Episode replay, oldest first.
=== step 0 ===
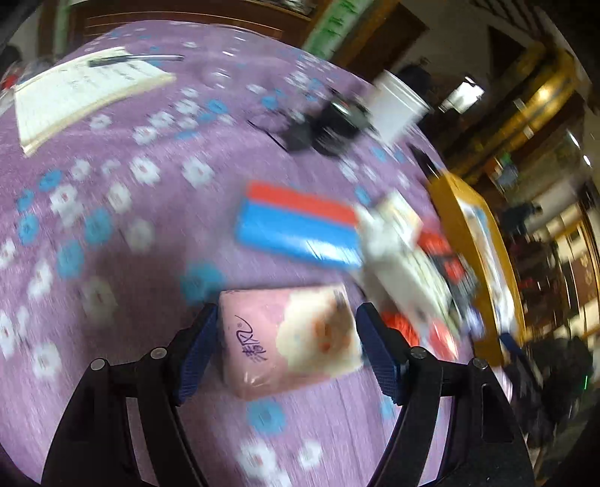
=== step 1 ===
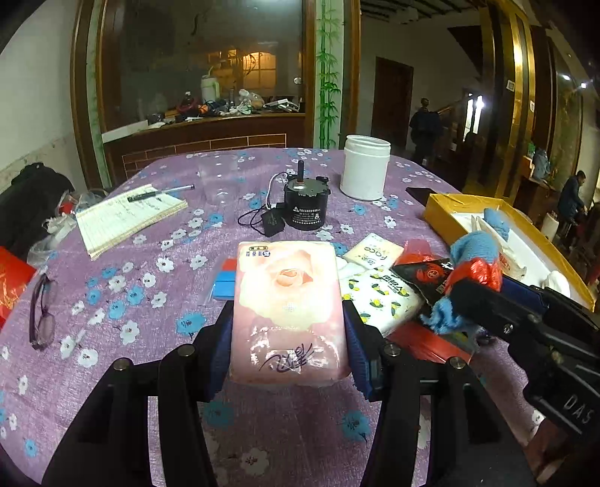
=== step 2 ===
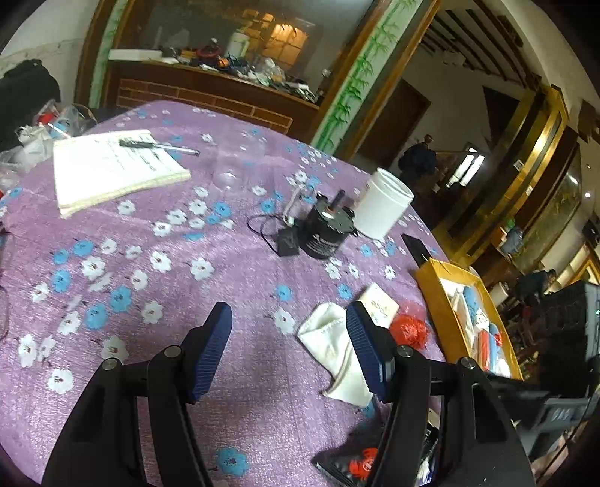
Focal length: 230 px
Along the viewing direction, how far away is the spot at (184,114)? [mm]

about 462 mm

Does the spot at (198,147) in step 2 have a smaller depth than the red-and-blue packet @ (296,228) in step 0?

no

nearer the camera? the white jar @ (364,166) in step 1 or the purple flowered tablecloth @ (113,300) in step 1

the purple flowered tablecloth

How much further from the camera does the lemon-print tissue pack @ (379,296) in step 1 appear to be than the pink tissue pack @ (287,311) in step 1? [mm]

about 49 mm

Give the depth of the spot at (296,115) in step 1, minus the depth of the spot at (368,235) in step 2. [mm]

681 mm

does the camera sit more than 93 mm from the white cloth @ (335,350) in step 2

yes

